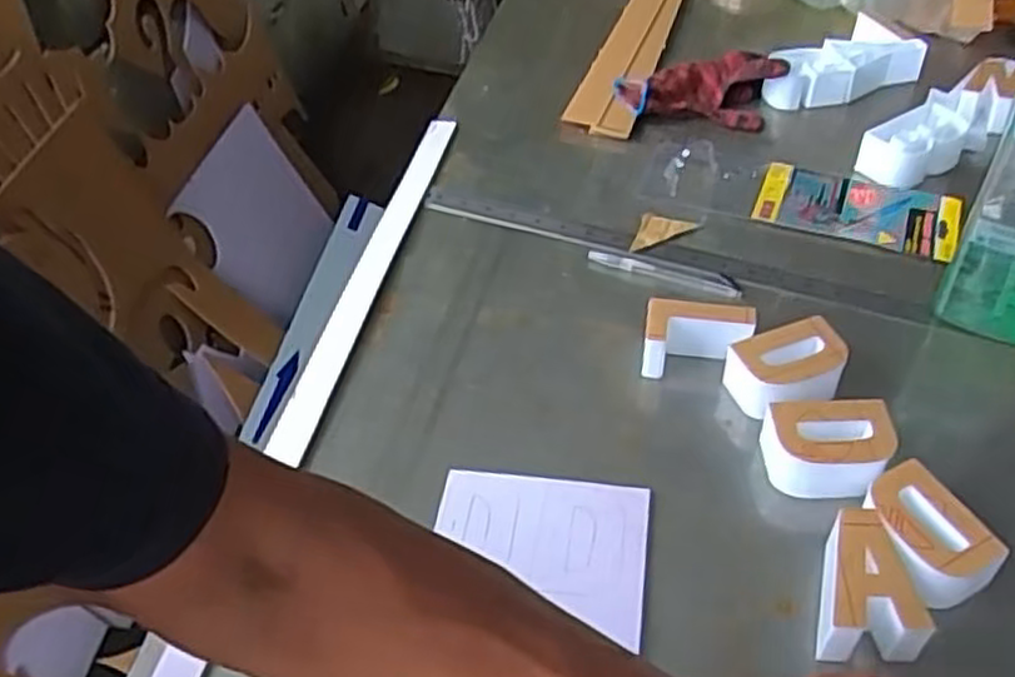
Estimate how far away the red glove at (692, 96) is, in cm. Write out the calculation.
Endpoints: (615, 90), (760, 112)
True span ~ 15.9 cm
Span in pixels = sqrt((760 - 615)**2 + (112 - 90)**2) = 147 px
Focal length ~ 890 px
Depth = focal length * true span / span in pixels = 890 * 15.9 / 147 = 96.3 cm
